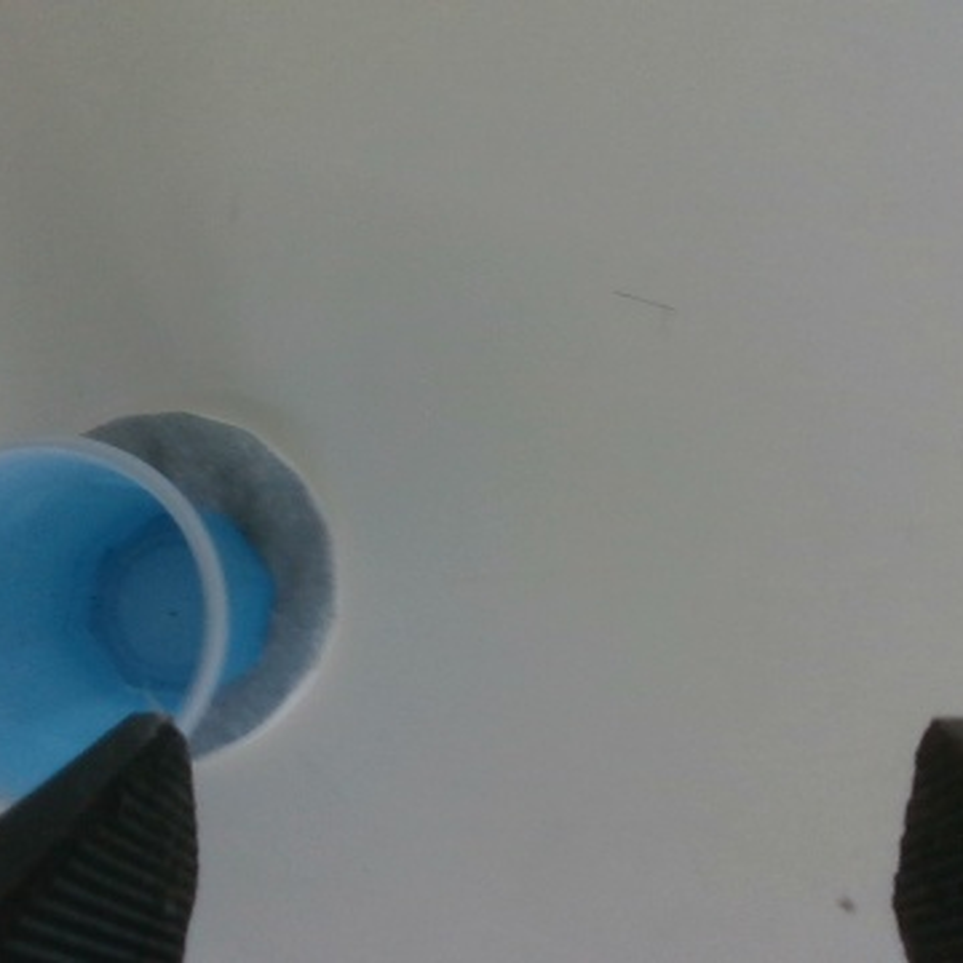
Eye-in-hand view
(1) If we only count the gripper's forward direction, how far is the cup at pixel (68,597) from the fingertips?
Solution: 0.164 metres
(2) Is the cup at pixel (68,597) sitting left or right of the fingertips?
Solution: Left
